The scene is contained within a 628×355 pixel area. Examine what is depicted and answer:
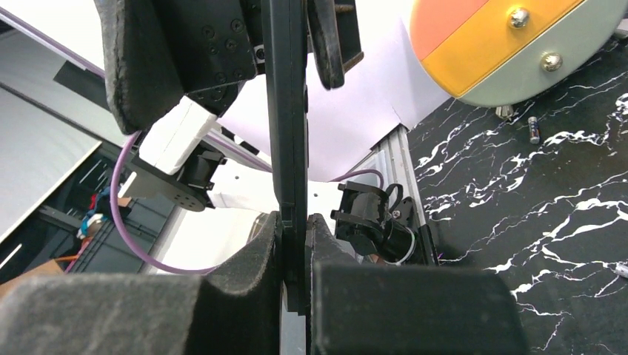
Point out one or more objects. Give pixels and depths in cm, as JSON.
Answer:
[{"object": "black remote control", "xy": [289, 148], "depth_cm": 10.6}, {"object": "small battery", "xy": [533, 129], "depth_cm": 43.1}]

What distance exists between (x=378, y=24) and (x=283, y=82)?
0.565 metres

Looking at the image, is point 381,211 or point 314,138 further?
point 314,138

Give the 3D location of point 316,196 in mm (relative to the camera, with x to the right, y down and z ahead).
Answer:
(3, 22, 463)

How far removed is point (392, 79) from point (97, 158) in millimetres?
2660

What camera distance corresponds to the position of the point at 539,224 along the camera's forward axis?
367mm

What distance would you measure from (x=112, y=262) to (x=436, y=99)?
7.279 feet

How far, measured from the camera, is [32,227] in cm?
220.6

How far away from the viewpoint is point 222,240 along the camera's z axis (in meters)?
1.881

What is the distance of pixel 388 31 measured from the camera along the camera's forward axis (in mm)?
591

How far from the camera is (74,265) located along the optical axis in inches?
77.85

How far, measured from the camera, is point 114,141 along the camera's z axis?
264.6 centimetres

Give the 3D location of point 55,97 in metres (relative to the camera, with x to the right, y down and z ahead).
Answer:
(-2.078, -0.672, 2.550)

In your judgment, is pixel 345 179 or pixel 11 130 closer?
pixel 345 179

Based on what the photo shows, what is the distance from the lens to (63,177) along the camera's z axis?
238.5 centimetres

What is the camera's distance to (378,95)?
2.242 feet

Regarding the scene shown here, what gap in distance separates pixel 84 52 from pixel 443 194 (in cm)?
72.4

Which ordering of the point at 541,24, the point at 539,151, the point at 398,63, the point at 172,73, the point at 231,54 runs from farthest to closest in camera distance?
1. the point at 398,63
2. the point at 539,151
3. the point at 541,24
4. the point at 231,54
5. the point at 172,73
